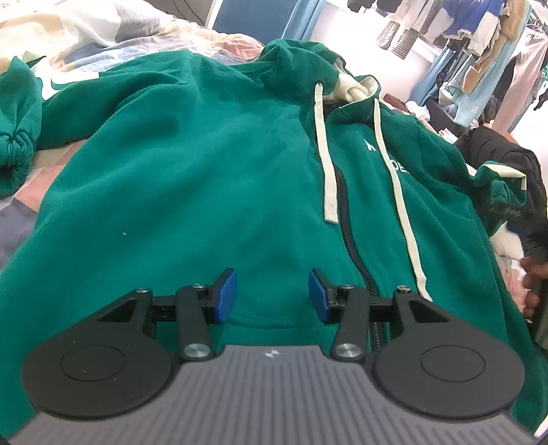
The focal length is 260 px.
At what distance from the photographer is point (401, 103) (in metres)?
2.033

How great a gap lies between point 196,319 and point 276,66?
0.431 meters

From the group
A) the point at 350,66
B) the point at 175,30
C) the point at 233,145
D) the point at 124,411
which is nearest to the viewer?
the point at 124,411

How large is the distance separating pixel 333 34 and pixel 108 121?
94.81 inches

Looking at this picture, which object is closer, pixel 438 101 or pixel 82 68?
pixel 82 68

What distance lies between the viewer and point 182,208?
181 millimetres

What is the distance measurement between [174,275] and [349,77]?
0.452 meters

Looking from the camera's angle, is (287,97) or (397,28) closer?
(287,97)

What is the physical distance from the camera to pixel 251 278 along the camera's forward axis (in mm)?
169

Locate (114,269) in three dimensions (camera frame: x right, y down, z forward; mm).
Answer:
(-95, 31, 132)

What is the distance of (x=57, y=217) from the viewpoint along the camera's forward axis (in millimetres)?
111

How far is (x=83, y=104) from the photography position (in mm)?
204

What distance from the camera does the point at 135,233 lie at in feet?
0.492

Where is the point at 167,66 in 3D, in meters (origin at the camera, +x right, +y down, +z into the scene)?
(-0.143, -0.200, 0.283)

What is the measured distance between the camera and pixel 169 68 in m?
0.278

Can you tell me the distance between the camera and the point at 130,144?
7.54 inches

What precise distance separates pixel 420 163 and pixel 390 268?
0.223 m
